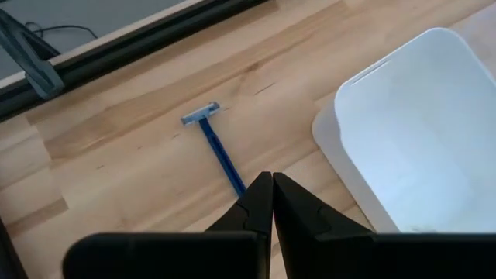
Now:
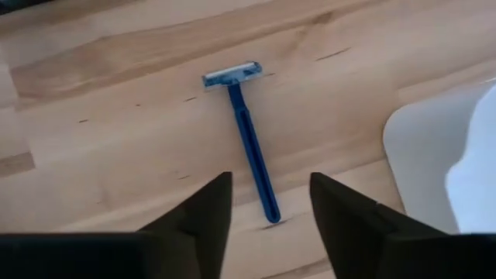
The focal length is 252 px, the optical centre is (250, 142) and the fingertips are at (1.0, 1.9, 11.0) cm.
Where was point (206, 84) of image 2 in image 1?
[184, 123]
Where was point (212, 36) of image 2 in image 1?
[183, 92]
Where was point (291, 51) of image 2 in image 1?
[237, 91]
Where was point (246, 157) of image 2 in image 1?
[222, 168]
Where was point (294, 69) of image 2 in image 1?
[242, 102]
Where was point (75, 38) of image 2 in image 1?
[88, 112]
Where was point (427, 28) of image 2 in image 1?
[322, 60]
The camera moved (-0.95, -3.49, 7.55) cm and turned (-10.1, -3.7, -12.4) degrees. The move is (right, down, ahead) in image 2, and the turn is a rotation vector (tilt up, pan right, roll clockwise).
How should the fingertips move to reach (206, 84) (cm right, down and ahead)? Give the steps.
Same point in image 1: (184, 123)
Lens distortion: small
Corrected for the turn = (184, 123) rotated by (10.1, 3.7, 12.4) degrees = (210, 66)
Parallax in y = 66 - 84 = -18 px
Pixels from centre = 66 - 142 = -76 px
Depth = (focal length * move down - pixels from centre * move ahead) / parallax = (252 * (-3.49) - (-76) * 7.55) / (-18) = (-879.48 - (-573.8)) / (-18) = -305.68 / (-18) = 17.0 cm
Right of the camera = (x - centre x) * depth / focal length = (206 - 250) * 17.0 / 252 = -3.0 cm
Down from the camera = (y - centre y) * depth / focal length = (84 - 142) * 17.0 / 252 = -3.9 cm
Offset = (right, down, depth) - fingertips = (-3.0, -3.9, 17.0) - (1.0, 1.9, 11.0) = (-4.0, -5.8, 6.0) cm
Between the fingers? no
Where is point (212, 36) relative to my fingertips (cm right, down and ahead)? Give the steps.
Same point in image 1: (183, 92)
Lens distortion: small
Corrected for the turn = (183, 92) rotated by (10.1, 3.7, 12.4) degrees = (214, 33)
Parallax in y = 33 - 36 = -3 px, too small to triangulate
Depth by eye: about 18.1 cm
Right of the camera = (x - centre x) * depth / focal length = (212 - 250) * 18.1 / 252 = -2.7 cm
Down from the camera = (y - centre y) * depth / focal length = (36 - 142) * 18.1 / 252 = -7.6 cm
Offset = (right, down, depth) - fingertips = (-2.7, -7.6, 18.1) - (1.0, 1.9, 11.0) = (-3.7, -9.5, 7.1) cm
Between the fingers? no
